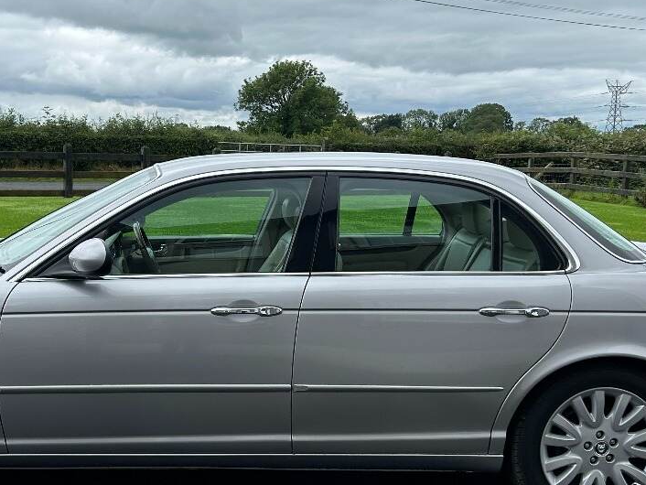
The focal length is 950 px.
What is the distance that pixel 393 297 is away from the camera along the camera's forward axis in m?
3.82

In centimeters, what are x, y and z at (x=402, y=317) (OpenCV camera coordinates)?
(31, 30, 379)

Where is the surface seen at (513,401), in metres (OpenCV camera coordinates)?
(0.76, 0.64, 3.88)

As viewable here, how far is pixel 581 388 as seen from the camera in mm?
3930

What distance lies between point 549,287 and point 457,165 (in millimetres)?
692

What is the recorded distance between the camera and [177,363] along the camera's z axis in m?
3.67

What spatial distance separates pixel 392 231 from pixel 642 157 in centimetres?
2090

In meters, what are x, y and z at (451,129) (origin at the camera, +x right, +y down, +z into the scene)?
(5.92, -5.25, 45.24)

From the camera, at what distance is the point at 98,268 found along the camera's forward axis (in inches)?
144

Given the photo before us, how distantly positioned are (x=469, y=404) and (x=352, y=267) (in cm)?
72

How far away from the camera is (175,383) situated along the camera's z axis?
12.1 ft

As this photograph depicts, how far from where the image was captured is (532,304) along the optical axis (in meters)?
3.88

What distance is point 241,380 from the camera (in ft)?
12.2

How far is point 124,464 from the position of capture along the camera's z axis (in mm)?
3797

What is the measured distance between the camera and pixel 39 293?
3.67 m

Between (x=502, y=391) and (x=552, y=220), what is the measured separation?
0.75 meters

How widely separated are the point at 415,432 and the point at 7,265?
1.82 metres

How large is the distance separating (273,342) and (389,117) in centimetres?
6019
